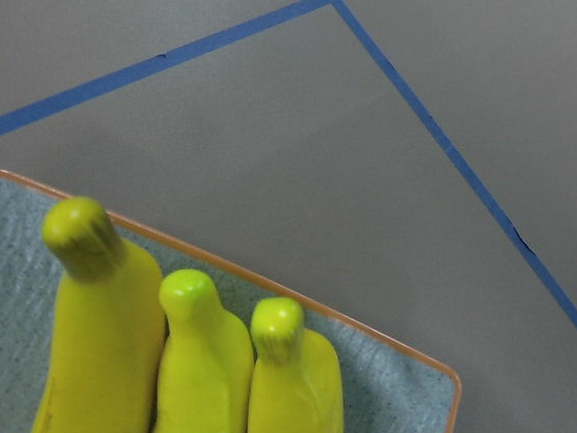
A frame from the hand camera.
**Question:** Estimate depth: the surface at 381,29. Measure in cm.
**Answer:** 34.2cm.

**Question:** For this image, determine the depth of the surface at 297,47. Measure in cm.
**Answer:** 31.5cm.

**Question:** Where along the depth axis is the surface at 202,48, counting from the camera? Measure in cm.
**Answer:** 29.3cm.

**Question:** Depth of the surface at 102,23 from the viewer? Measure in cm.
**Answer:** 27.9cm.

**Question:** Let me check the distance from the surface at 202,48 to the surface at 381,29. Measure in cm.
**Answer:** 13.3cm.

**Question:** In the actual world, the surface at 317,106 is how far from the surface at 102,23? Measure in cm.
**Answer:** 13.5cm.

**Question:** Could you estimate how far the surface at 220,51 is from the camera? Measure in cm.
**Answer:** 29.7cm.

